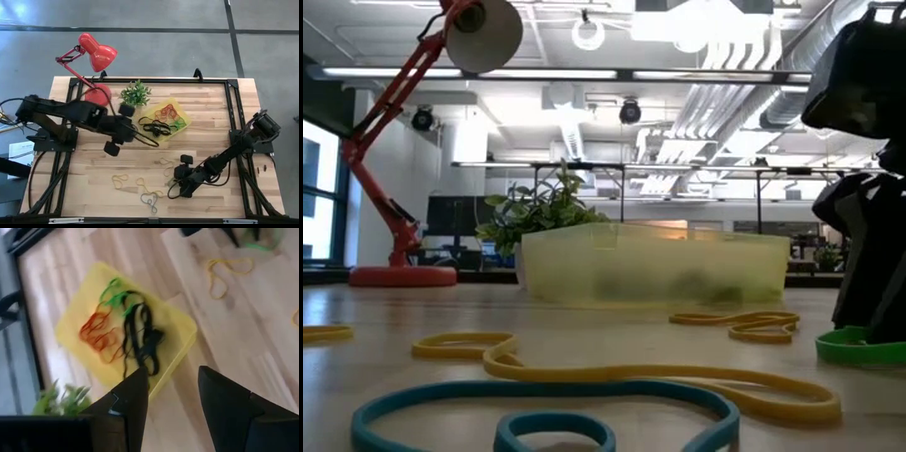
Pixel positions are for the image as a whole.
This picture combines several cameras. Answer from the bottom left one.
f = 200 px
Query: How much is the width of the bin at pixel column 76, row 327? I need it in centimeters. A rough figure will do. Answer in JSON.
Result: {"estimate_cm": 22}
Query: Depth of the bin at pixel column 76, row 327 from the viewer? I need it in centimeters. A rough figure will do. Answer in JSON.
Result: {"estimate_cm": 48}
